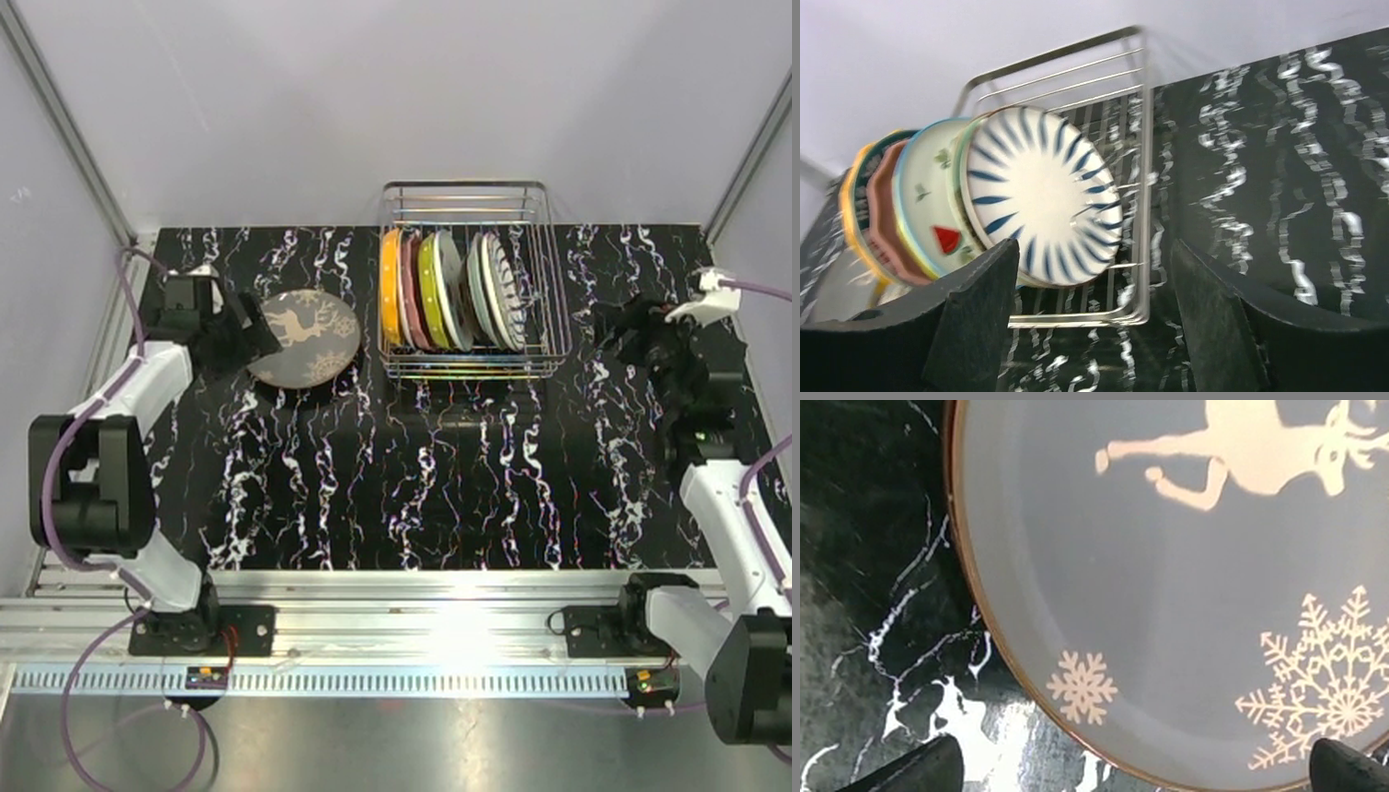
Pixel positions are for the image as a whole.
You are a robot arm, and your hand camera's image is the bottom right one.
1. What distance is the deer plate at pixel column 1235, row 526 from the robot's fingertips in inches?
approximately 4.2 inches
